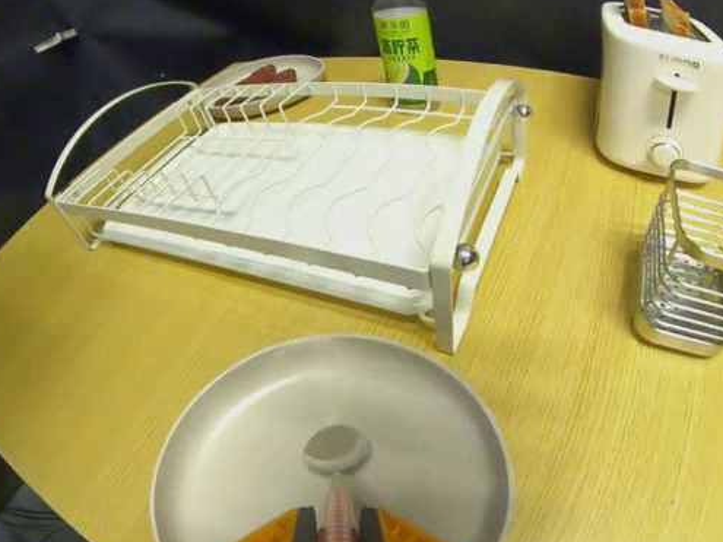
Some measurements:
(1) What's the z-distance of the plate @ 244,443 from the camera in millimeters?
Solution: 252
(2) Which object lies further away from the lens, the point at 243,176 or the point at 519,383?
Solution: point at 243,176
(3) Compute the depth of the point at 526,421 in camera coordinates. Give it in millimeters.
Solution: 246
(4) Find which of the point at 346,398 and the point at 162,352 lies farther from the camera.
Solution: point at 162,352
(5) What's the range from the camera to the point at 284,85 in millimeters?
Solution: 487
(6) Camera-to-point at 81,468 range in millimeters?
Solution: 269
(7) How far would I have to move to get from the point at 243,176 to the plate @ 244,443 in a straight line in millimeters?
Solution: 324
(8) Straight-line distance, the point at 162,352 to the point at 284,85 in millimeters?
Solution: 347
